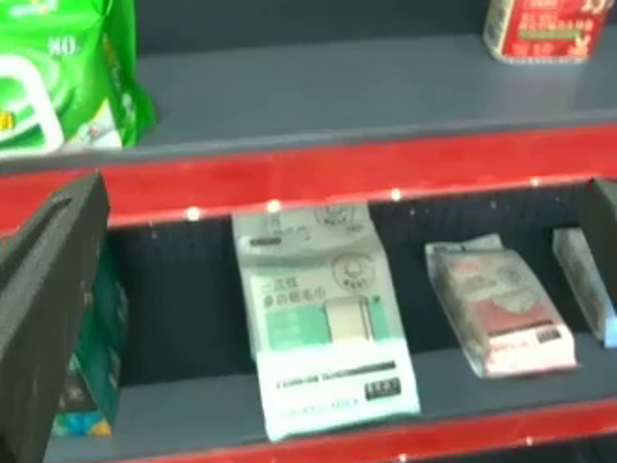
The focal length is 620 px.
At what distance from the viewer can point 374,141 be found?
1.333 feet

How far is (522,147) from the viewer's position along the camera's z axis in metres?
0.418

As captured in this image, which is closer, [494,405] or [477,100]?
[477,100]

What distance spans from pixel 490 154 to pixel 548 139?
41mm

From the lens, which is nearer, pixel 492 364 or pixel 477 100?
pixel 477 100

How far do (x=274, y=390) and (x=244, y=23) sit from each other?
0.382m

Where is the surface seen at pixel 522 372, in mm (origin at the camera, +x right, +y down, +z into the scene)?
(252, 167, 729)

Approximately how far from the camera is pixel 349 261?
0.745 metres

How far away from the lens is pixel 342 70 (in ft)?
1.550

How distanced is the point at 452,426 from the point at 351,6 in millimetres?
470

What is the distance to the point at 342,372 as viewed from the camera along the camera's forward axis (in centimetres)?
68.5

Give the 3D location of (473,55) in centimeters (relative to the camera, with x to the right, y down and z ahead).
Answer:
(13.1, -14.0, 48.8)

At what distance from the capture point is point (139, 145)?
1.300 feet

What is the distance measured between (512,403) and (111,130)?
1.837ft

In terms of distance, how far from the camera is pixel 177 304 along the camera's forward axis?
2.726 ft

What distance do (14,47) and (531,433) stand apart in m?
0.672

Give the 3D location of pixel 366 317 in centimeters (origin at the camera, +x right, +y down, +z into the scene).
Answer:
(6.6, 10.1, 71.4)

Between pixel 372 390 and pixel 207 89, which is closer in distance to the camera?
pixel 207 89

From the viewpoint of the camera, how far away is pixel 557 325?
2.441 feet

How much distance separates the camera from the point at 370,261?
29.33 inches

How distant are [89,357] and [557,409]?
1.745 ft
